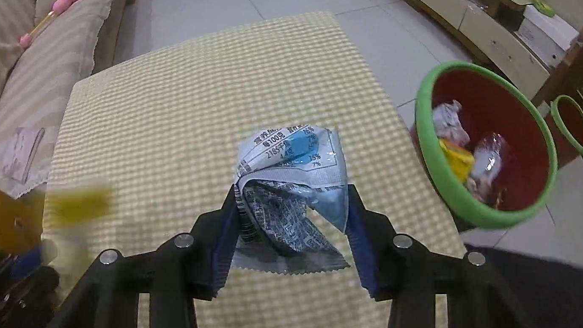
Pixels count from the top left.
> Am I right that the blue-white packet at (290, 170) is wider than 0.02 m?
yes
